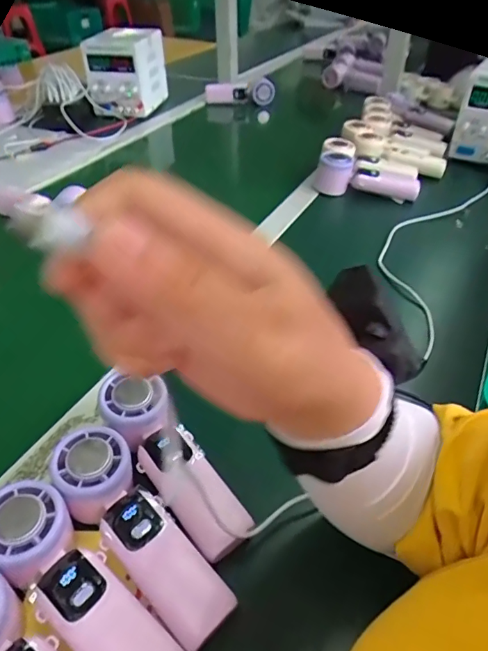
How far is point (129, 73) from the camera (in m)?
1.055
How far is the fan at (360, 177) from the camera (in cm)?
78.0
